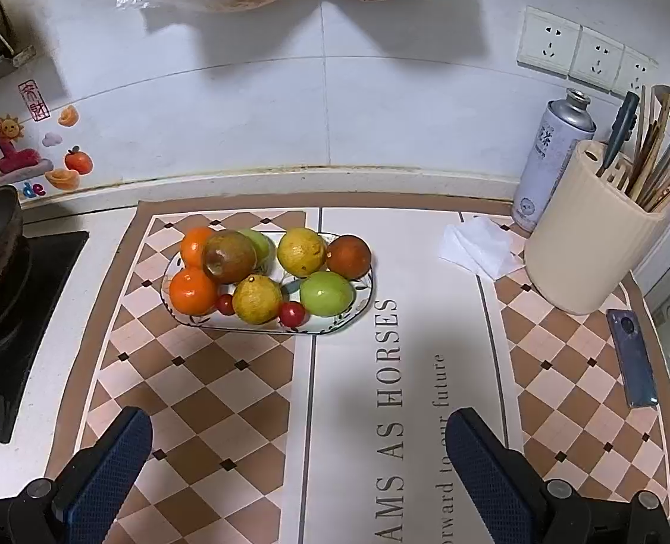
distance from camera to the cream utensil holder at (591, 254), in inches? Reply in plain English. From the viewpoint of this photo, the cream utensil holder at (591, 254) is 14.7 in away.
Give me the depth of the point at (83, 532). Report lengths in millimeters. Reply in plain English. The camera sees the point at (83, 532) at a depth of 54 mm.
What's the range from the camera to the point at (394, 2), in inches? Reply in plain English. The point at (394, 2) appears at a camera distance of 14.0 in.
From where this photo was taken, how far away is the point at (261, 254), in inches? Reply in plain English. In this image, the depth of the point at (261, 254) is roughly 18.0 in.
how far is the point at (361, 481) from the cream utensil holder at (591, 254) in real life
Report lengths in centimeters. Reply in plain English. The distance from the cream utensil holder at (591, 254) to the point at (361, 481) is 37.8 cm.
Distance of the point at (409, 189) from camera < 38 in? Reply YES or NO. YES
